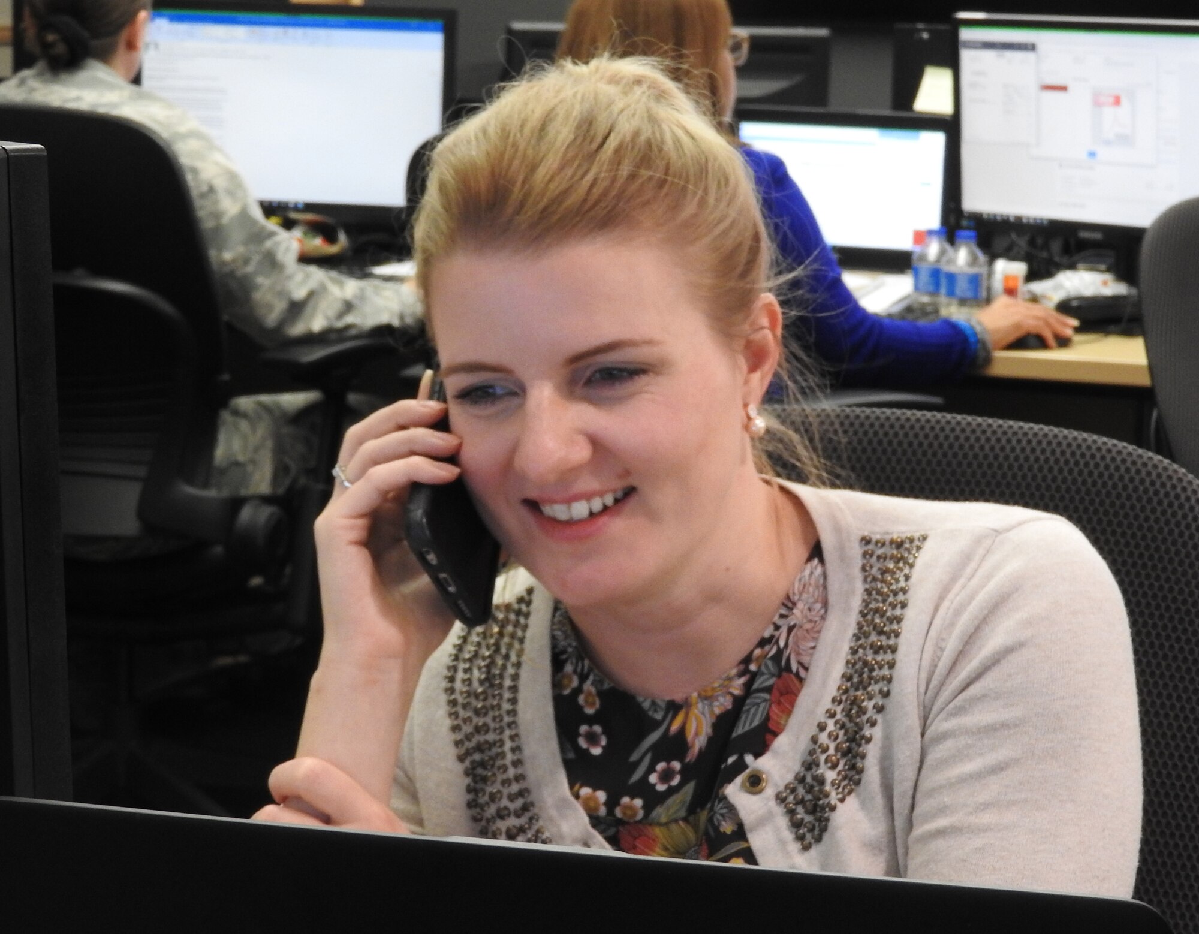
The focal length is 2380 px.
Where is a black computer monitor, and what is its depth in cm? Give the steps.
Pixel: (758, 77)
Edge pixels: (503, 43), (827, 69)
Size in the image = sqrt((827 - 503)^2 + (69 - 43)^2) = 325 px
True size: about 59.8 cm
Distance from the camera = focal length * true size / size in the image = 2380 * 59.8 / 325 = 437.9 cm
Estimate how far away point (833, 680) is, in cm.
214.1
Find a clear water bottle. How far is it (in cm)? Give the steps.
Pixel: (928, 274)
Edge pixels: (922, 320), (936, 226)
Size in the image = sqrt((936 - 922)^2 + (320 - 226)^2) = 95 px
True size: about 15.2 cm
Distance from the camera = focal length * true size / size in the image = 2380 * 15.2 / 95 = 380.8 cm
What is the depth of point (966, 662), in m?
2.097
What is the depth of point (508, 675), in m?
2.230
